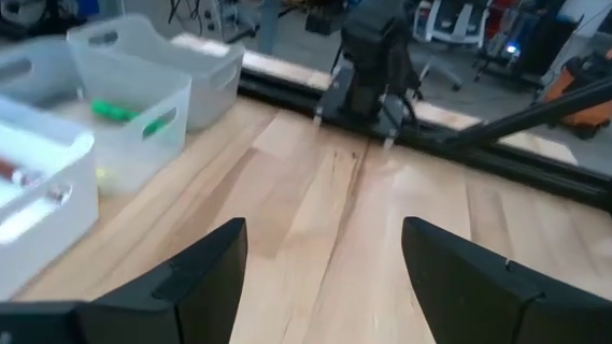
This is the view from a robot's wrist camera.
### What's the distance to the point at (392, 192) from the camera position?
approx. 16.4 inches

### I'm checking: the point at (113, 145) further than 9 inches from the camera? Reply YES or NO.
YES

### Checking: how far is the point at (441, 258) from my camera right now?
approx. 3.3 inches

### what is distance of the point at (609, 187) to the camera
approx. 18.3 inches

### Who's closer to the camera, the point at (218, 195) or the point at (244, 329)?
the point at (244, 329)

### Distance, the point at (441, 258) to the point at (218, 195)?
approx. 11.9 inches

